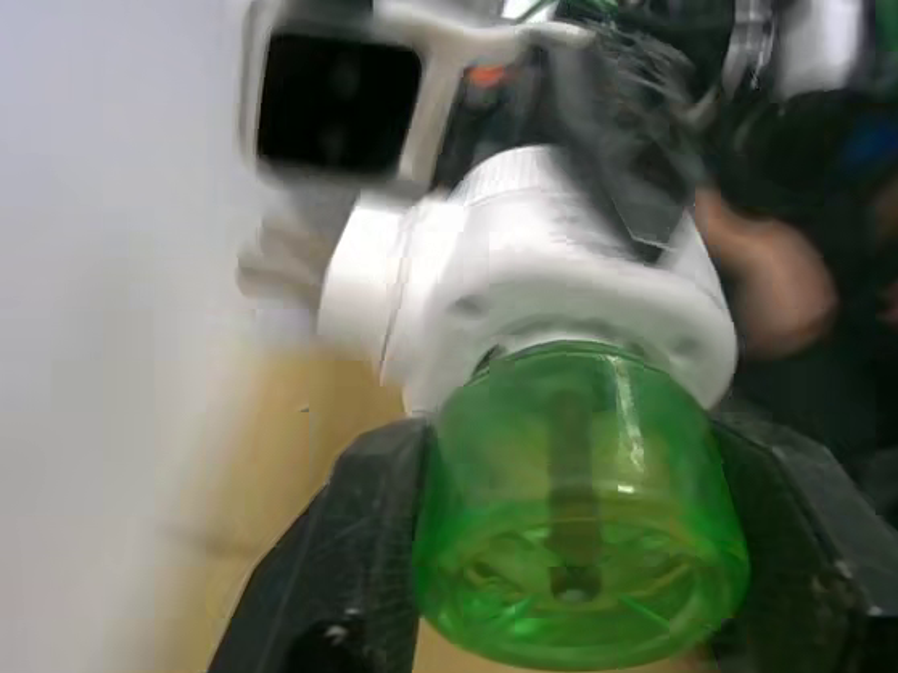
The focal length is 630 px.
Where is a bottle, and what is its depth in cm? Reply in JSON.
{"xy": [572, 516], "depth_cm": 7.4}
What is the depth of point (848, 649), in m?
0.06
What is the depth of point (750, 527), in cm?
7.9
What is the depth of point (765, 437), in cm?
8.0
